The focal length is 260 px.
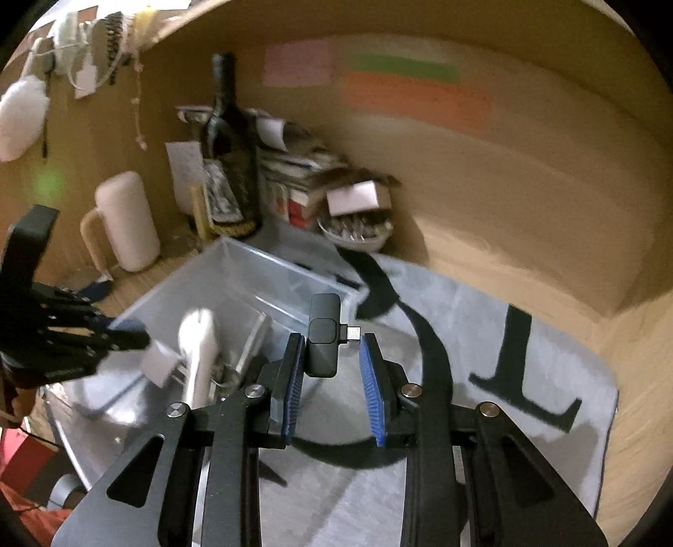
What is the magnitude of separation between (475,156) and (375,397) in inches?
13.18

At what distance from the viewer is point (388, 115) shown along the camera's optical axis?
31.2 centimetres

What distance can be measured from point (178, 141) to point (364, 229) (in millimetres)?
367

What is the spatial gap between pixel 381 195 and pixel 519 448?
337 millimetres

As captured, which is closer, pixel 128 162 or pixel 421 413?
pixel 421 413

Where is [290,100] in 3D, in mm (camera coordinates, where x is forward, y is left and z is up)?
(374, 69, 312)

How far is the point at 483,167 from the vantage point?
280 mm

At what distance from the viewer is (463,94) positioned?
23.7cm

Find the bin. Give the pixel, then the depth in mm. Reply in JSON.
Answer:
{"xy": [253, 273], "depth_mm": 271}

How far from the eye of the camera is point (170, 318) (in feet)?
0.751

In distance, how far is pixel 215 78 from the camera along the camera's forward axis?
0.217 metres

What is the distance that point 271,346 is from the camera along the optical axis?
25.4 cm

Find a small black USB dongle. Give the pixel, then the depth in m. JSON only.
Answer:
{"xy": [322, 333], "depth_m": 0.131}

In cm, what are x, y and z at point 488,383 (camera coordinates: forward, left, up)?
(22.3, -16.9, -11.2)

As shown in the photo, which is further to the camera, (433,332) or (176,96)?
(176,96)

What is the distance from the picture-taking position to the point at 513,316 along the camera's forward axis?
0.938 ft

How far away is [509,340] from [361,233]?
0.241m

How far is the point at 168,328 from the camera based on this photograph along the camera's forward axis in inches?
9.01

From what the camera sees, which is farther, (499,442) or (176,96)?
(176,96)
